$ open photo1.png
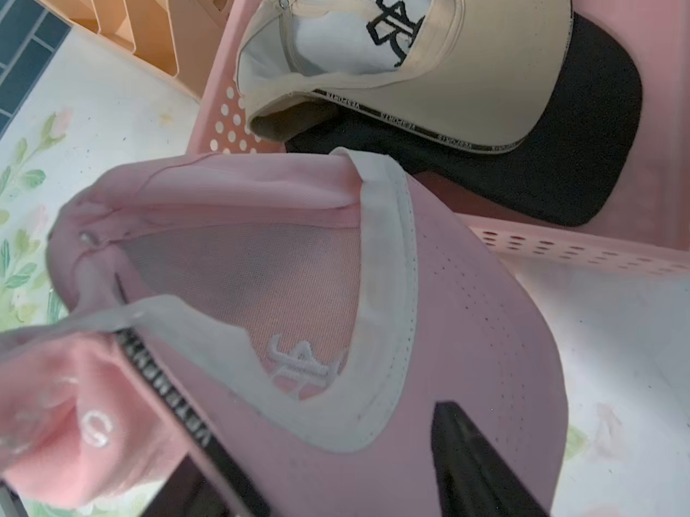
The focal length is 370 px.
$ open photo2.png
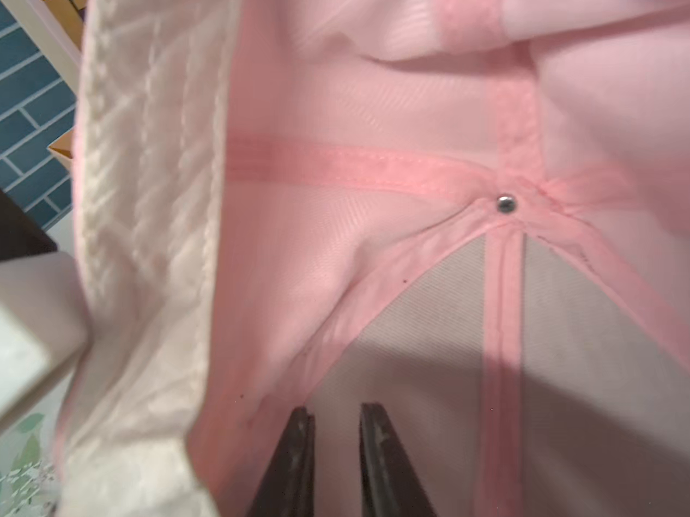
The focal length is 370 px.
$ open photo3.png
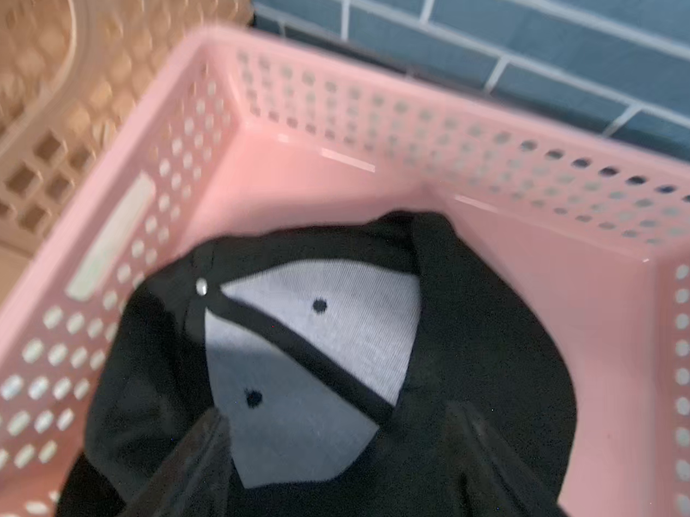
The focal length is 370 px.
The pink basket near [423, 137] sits 193 millimetres from the gripper's fingertips.
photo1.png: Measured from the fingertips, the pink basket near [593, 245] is 164 millimetres away.
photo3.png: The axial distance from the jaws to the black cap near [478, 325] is 103 millimetres.
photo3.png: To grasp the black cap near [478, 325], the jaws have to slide right.
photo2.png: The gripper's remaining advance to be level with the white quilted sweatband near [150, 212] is 7 millimetres.
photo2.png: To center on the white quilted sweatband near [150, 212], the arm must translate left.
